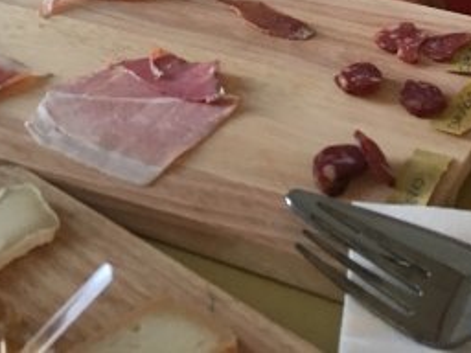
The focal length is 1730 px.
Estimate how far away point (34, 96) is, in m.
0.86
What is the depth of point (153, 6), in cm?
94.4
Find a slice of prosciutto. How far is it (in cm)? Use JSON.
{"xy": [133, 114], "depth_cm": 84.6}
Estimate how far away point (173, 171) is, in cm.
80.9
